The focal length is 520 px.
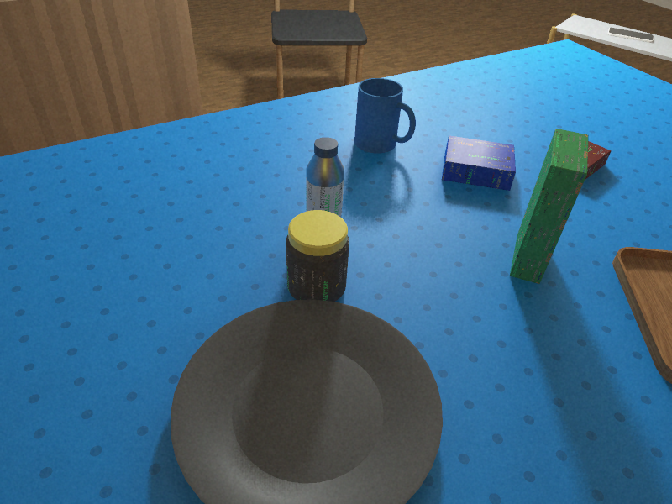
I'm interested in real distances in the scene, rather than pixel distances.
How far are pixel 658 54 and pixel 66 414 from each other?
6.757 feet

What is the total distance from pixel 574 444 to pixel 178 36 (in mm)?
1858

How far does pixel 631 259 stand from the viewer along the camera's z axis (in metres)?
0.696

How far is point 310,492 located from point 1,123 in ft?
6.010

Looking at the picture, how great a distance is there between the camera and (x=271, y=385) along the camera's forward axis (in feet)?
1.730

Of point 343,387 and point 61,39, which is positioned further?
point 61,39

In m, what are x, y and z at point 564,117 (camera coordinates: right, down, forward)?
(0.445, -0.262, 1.007)

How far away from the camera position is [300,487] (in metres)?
0.450

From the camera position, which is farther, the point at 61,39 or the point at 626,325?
the point at 61,39

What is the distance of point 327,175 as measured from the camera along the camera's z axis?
660 mm

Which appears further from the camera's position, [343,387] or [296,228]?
[296,228]

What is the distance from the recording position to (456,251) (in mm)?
699

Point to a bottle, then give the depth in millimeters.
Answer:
(325, 178), 661 millimeters

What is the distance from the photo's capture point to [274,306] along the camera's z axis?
0.584m

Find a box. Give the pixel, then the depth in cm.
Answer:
[550,204], 58.4 cm

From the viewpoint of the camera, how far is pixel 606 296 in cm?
64.8

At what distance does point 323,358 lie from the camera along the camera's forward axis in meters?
0.555

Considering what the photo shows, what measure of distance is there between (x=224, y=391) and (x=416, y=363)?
0.196 m

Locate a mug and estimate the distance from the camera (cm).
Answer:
(380,115), 83.2 cm

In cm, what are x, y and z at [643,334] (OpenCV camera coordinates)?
(35.6, 9.6, 60.1)
